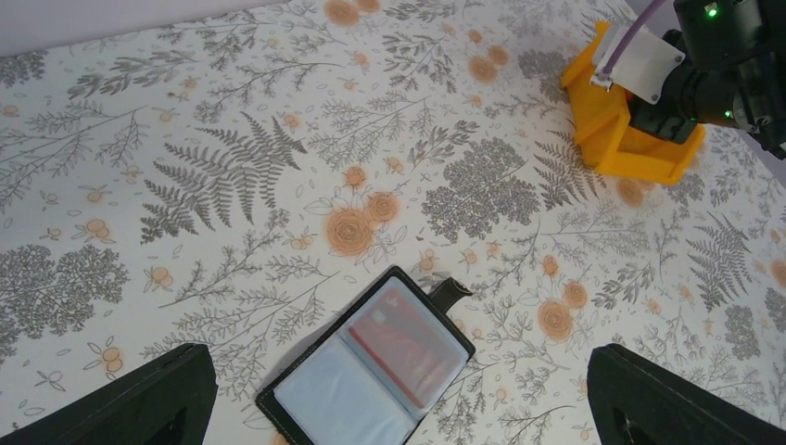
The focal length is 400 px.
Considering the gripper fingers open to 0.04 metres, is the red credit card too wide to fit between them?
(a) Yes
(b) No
a
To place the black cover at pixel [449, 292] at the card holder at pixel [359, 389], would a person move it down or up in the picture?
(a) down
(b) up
a
